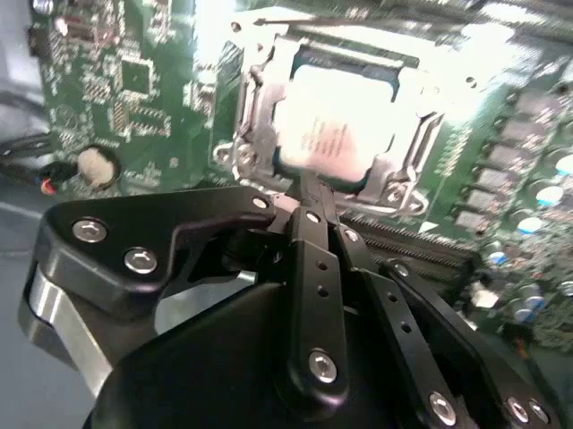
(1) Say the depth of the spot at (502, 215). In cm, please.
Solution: 15.5 centimeters
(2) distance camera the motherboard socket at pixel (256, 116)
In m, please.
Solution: 0.152 meters
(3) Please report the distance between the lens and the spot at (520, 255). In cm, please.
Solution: 16.3 centimeters
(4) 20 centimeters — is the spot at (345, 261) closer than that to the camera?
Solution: yes
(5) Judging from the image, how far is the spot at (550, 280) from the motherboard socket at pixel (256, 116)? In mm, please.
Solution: 157 millimeters
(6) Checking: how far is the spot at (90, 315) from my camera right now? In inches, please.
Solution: 2.7 inches
